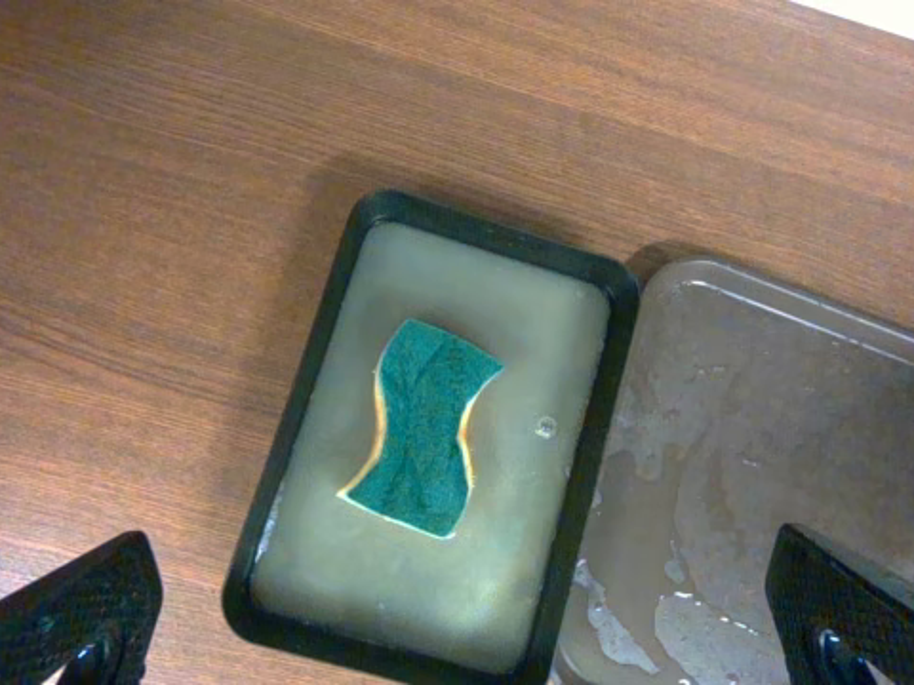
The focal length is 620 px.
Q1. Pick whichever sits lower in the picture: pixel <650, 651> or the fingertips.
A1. In the picture, pixel <650, 651> appears lower than the fingertips.

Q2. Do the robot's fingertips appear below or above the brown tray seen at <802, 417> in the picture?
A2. The robot's fingertips appear below the brown tray seen at <802, 417> in the picture.

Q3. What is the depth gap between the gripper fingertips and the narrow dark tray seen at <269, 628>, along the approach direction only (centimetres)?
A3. Still 17 cm.

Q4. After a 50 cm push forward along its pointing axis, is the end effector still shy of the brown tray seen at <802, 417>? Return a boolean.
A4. False

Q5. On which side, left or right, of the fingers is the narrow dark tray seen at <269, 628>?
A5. I'm going with left.

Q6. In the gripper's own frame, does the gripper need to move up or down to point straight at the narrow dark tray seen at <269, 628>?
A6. Move down.

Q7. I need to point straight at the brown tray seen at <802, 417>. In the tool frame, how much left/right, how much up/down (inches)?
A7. Shift 9 in to the right and 6 in down.

